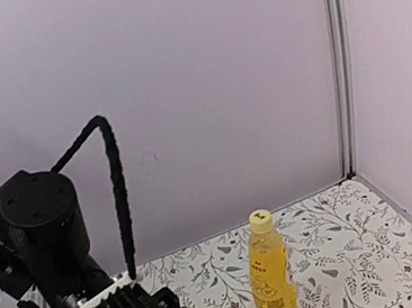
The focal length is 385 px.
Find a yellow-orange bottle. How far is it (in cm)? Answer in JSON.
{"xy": [271, 280], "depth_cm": 52.5}
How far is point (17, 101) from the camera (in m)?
0.628
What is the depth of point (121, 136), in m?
0.719
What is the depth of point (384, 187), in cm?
79.6
